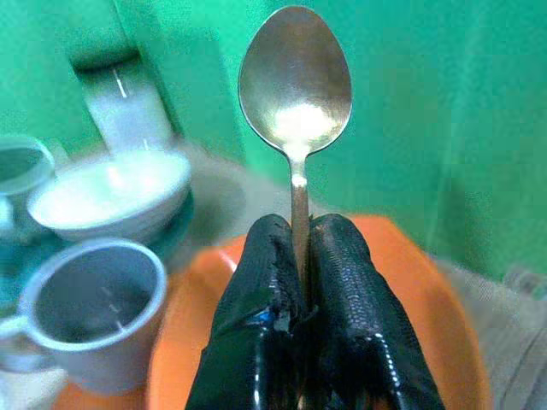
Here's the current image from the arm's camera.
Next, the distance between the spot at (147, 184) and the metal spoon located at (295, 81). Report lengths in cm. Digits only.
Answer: 30.3
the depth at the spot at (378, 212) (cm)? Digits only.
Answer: 30.4
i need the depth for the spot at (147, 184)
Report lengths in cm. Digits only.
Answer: 38.9
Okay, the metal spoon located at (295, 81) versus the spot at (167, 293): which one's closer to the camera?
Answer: metal spoon located at (295, 81)
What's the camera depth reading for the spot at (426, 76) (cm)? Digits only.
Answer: 21.7
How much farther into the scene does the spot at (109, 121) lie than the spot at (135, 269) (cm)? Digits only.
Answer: 23.3
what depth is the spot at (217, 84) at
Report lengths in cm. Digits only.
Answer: 40.7
